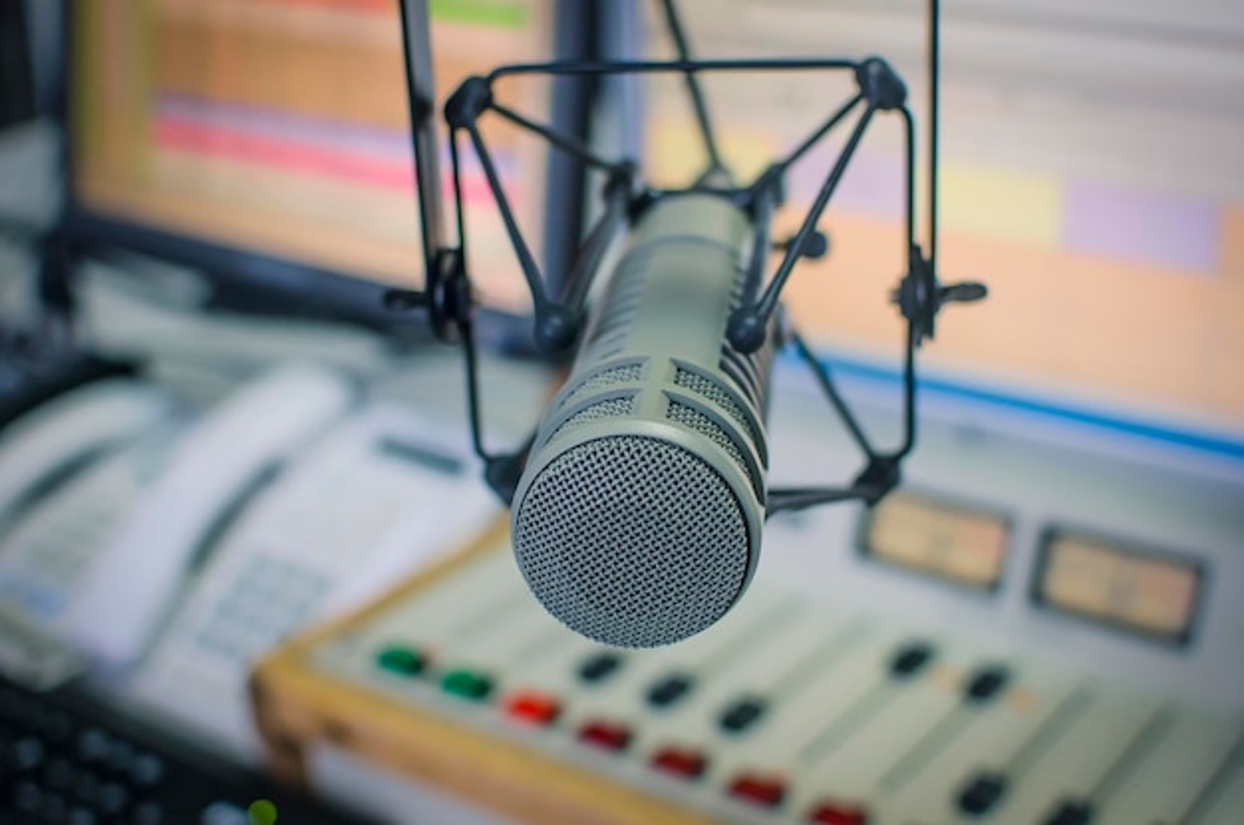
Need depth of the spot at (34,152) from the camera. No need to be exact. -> Roughly 50 in from the viewpoint.
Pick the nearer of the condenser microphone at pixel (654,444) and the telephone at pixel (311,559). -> The condenser microphone is closest.
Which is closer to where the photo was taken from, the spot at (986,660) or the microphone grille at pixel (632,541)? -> The microphone grille at pixel (632,541) sits closer.
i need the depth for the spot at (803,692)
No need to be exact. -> Looks like 33 in.
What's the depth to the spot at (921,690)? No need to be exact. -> Maybe 33 in.
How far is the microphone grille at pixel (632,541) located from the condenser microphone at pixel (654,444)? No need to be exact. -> roughly 1 in
